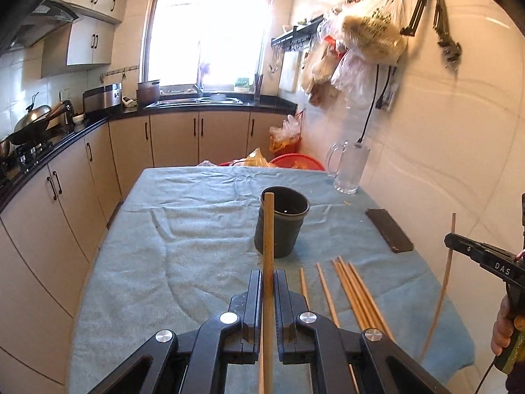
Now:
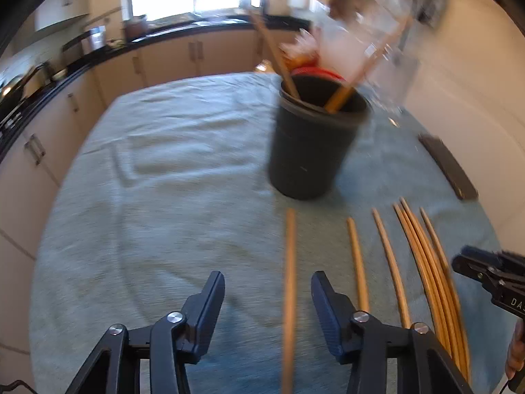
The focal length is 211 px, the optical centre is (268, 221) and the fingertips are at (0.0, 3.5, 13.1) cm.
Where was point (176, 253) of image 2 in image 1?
[205, 280]
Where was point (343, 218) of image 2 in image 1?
[297, 268]
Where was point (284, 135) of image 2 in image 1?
[263, 223]
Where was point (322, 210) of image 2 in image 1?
[285, 263]
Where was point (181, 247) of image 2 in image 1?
[207, 278]
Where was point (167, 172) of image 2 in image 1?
[194, 237]
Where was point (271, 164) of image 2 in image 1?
[257, 238]
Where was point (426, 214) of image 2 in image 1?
[354, 265]
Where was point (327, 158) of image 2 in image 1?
[285, 235]
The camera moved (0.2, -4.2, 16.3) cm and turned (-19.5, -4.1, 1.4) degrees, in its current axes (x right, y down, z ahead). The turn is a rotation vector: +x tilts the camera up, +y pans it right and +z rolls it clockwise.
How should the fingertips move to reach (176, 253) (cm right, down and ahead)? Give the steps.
Match in image 1: (205, 280)
Lens distortion: small
With the camera's turn undone = (205, 280) rotated by (19.5, 4.1, -1.4) degrees = (224, 208)
Disparity in x = 224 - 176 = 48 px
Pixels from centre = 224 - 268 = -44 px
Depth = (focal length × move right - pixels from centre × move ahead) / disparity = (211 × 0.2 - (-44) × 16.3) / 48 = (42.2 - (-717.2)) / 48 = 759.4 / 48 = 15.8 cm
Right of the camera ≈ -7.4 cm
Down from the camera ≈ 2.6 cm
Offset = (right, down, depth) - fingertips = (-7.4, 2.6, 15.8) - (0.0, 3.5, 13.1) = (-7.4, -0.9, 2.7) cm
Would the fingertips close on that exact spot? no
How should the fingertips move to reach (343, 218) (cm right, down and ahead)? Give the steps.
Match in image 1: (297, 268)
Lens distortion: too large to triangulate
Depth ≈ 20.0 cm
Right of the camera ≈ 7.5 cm
Down from the camera ≈ -0.3 cm
Offset = (right, down, depth) - fingertips = (7.5, -0.3, 20.0) - (0.0, 3.5, 13.1) = (7.5, -3.8, 6.9) cm
Would the fingertips close on that exact spot? no
